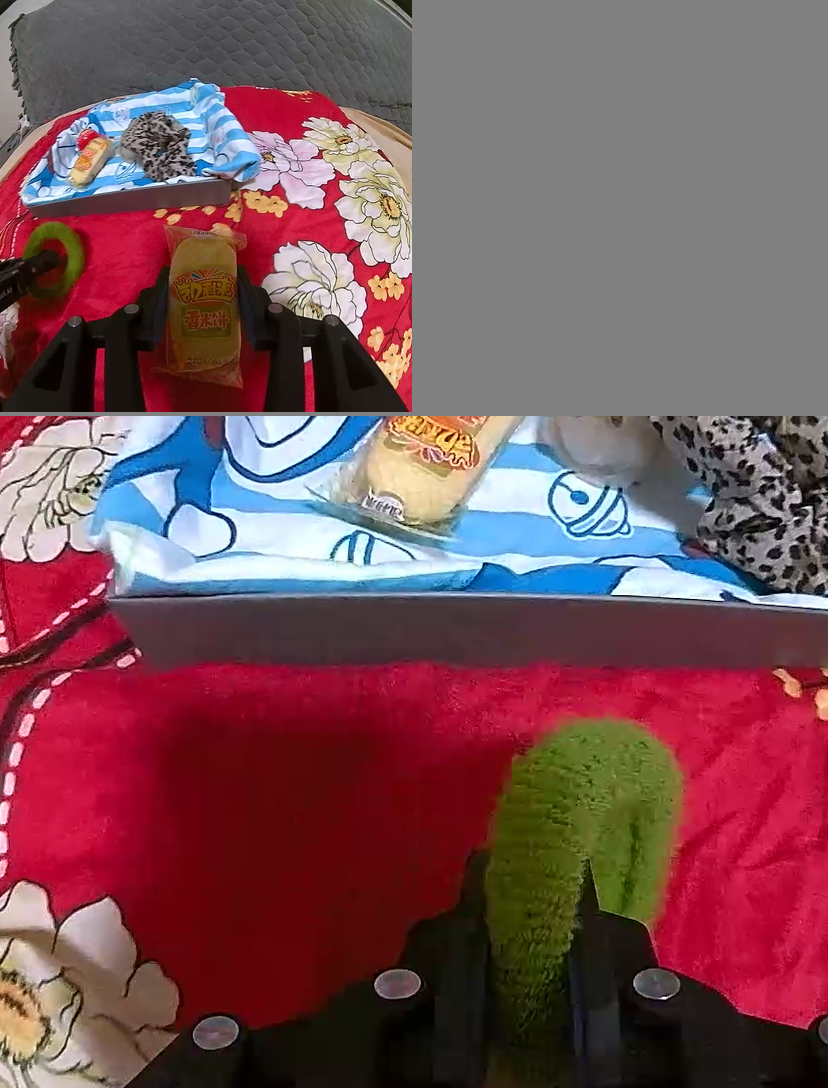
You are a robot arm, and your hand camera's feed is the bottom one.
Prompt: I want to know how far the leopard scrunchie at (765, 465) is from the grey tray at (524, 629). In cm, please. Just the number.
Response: 10.4

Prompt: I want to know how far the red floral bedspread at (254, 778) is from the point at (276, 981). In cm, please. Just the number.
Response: 5.4

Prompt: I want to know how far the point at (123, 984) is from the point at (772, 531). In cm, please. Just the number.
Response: 24.8

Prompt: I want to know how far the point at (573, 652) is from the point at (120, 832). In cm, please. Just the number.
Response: 14.3

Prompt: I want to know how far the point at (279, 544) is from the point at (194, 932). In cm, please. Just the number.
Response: 11.7

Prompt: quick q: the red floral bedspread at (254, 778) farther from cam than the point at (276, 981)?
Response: yes

